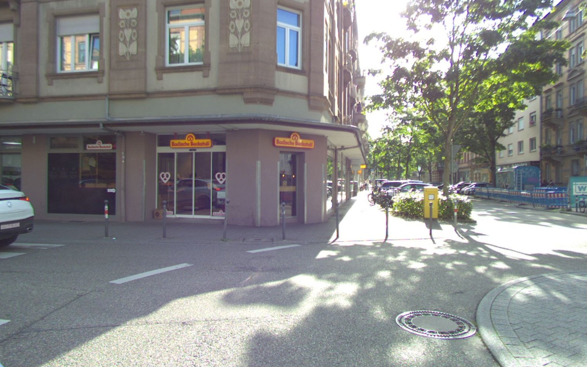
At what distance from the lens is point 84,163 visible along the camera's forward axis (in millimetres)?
13105

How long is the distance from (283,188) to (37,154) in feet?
29.0

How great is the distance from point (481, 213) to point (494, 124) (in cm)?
2062

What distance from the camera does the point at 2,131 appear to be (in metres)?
12.3

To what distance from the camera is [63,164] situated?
42.7 ft

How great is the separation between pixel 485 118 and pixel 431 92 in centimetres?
2582

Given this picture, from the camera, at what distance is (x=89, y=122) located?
11.3 meters

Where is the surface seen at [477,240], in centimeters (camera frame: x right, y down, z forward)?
(496, 149, 1032)

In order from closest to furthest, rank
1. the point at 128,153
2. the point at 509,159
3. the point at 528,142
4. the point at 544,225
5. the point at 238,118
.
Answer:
the point at 238,118, the point at 128,153, the point at 544,225, the point at 528,142, the point at 509,159

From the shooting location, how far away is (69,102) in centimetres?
1309

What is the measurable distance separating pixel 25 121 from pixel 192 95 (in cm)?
657

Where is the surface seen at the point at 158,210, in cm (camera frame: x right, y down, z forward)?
(-456, 90, 1272)

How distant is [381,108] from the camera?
19.2m

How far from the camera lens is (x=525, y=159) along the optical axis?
46.4 m

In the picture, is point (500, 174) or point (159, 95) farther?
point (500, 174)

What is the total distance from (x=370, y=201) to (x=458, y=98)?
30.0 feet

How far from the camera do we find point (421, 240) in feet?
32.9

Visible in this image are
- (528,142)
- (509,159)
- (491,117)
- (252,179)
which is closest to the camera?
(252,179)

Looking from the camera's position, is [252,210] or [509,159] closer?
[252,210]

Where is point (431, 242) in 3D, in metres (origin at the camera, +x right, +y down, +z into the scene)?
(3.52, 1.45, 9.73)

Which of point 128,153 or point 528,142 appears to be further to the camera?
point 528,142

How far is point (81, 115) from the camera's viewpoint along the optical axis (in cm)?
1301

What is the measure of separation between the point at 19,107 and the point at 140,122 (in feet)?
19.6
